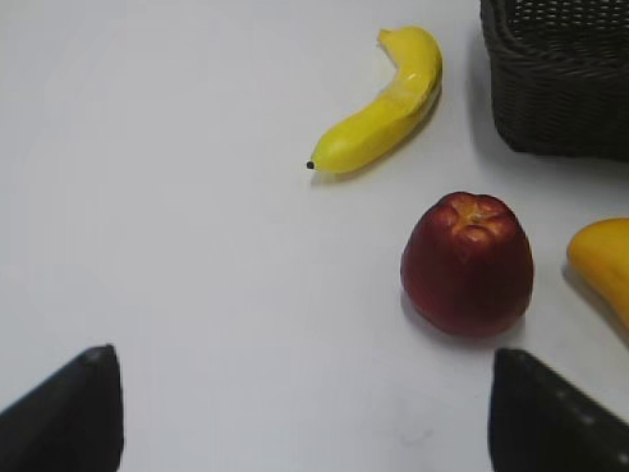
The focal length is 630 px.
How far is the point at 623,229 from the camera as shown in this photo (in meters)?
0.400

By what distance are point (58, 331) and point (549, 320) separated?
31.6 cm

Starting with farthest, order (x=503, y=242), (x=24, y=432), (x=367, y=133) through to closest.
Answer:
(x=367, y=133), (x=503, y=242), (x=24, y=432)

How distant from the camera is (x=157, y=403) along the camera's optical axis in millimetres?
374

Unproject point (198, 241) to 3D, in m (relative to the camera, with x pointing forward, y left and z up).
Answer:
(0.448, 0.083, -0.004)

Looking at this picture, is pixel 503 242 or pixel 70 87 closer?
pixel 503 242

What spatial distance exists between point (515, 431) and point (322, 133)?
430mm

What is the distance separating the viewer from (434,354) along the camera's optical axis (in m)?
0.398

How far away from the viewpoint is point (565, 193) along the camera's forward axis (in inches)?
19.11

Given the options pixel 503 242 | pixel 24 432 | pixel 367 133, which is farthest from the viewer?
pixel 367 133

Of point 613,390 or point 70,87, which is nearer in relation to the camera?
point 613,390

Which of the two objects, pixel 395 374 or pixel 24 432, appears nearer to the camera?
pixel 24 432

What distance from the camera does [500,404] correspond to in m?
0.115

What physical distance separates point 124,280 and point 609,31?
0.452 metres

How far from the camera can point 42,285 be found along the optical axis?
1.385ft

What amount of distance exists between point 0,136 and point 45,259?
140 mm

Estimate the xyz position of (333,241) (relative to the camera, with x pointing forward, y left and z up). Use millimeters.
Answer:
(451, -13, -4)

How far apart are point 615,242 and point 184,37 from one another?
1.371ft

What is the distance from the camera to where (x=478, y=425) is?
37.2 cm

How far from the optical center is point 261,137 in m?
0.516

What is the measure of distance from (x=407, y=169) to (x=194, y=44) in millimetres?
246

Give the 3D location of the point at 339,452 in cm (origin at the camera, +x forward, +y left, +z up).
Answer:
(36.0, -1.4, -12.2)

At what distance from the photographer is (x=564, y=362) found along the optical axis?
1.303ft
